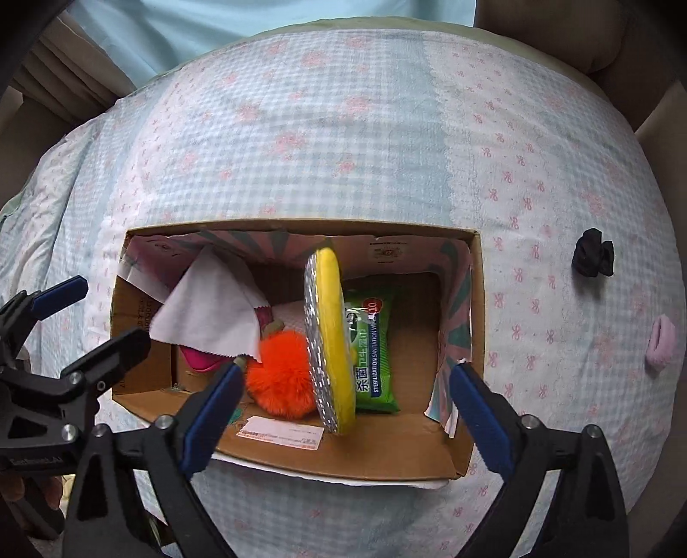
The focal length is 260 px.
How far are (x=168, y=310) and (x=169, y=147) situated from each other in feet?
1.110

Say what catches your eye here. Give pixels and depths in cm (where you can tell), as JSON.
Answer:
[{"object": "orange pom-pom", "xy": [279, 378], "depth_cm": 19.3}, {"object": "pink scrunchie", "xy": [661, 344]}, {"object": "green wipes pack", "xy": [372, 348], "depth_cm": 20.7}, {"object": "open cardboard box", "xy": [387, 455], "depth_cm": 16.1}, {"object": "black scrunchie", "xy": [593, 258]}, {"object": "grey cloth", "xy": [206, 309], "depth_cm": 22.2}]

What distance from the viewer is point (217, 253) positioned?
0.220 meters

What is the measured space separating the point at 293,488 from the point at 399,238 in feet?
0.914

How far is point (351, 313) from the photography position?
215 mm

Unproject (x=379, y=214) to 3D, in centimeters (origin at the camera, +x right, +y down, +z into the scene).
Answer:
(3.7, -8.3, 26.8)

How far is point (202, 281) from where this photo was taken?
222 mm

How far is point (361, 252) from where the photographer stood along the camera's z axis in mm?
196

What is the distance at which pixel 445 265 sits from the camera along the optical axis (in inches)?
8.26

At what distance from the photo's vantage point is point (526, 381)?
0.723 ft

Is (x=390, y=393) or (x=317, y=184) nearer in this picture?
(x=390, y=393)

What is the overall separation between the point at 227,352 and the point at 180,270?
0.442ft

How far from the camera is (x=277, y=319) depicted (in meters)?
0.236

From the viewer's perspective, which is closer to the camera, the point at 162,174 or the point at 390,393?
the point at 390,393

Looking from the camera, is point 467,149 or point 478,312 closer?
point 478,312

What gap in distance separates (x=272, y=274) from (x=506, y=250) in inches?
9.92

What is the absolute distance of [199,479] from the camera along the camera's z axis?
0.245 metres

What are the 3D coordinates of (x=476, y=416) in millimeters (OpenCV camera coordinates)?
(50, 47, 84)
